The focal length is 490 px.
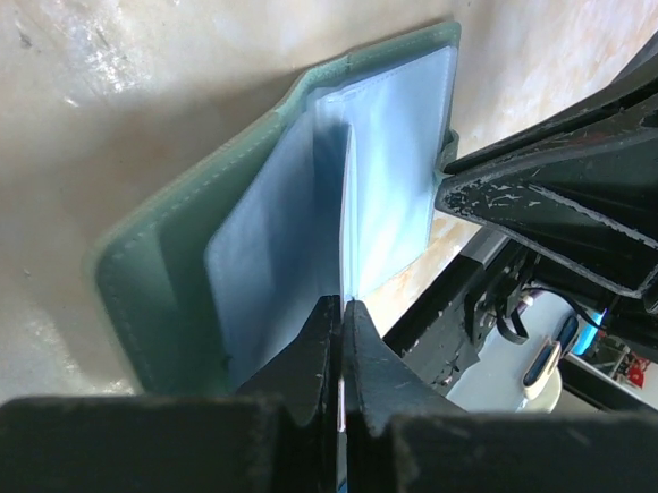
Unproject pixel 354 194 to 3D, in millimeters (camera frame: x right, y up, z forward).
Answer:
(8, 17, 157)

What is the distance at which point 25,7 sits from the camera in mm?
84

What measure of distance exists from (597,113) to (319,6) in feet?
0.324

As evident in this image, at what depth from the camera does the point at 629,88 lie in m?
0.155

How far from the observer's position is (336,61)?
14.3cm

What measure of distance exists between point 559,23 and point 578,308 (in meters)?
0.193

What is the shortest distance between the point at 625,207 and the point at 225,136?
0.134 metres

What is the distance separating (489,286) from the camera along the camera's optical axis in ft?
1.095

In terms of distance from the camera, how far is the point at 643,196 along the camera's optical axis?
16.0cm

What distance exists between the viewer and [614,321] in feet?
1.069

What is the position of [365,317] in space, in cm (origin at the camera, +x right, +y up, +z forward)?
(0.9, -1.8, 12.5)

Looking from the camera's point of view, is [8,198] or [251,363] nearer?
[8,198]

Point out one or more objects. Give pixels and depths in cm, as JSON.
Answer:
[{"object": "holder", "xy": [151, 283], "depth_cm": 12.2}, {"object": "card", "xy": [347, 221], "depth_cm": 15.4}]

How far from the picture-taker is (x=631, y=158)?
15.2 centimetres

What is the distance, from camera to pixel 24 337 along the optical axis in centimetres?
11.0

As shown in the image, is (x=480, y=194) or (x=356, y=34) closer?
(x=356, y=34)

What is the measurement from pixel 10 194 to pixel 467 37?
0.167 m

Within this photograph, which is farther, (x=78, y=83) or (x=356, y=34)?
(x=356, y=34)
